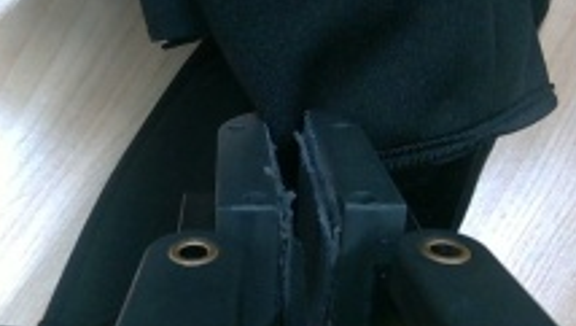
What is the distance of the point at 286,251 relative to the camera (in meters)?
0.090

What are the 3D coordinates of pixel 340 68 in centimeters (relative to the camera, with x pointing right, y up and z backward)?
(1.1, 1.9, -12.2)

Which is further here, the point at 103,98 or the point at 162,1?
the point at 103,98

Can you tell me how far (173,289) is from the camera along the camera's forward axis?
0.069 metres

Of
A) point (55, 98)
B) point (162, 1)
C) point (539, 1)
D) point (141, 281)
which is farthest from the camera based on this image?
point (539, 1)

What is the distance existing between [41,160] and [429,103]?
11.8cm

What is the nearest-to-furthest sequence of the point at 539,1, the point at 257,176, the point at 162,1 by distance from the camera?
the point at 257,176 < the point at 162,1 < the point at 539,1

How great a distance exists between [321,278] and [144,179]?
0.313ft

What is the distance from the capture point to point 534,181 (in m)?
0.203

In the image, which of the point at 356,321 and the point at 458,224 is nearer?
the point at 356,321

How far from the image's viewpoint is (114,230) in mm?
165

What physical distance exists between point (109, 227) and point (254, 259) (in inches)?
3.68

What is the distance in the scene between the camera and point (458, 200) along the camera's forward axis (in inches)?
7.27

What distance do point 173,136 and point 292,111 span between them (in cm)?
6.5

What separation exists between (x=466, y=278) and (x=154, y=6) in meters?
0.089

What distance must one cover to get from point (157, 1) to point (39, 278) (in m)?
0.093

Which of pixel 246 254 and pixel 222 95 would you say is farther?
pixel 222 95

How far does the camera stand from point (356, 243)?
84 millimetres

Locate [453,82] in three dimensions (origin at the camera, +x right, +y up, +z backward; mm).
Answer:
(36, 18, -130)

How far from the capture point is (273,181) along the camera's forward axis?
0.297 feet

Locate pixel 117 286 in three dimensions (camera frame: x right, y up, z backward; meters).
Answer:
(-0.049, -0.035, -0.162)

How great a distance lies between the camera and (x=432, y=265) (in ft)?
0.251

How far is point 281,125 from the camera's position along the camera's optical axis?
0.119 m
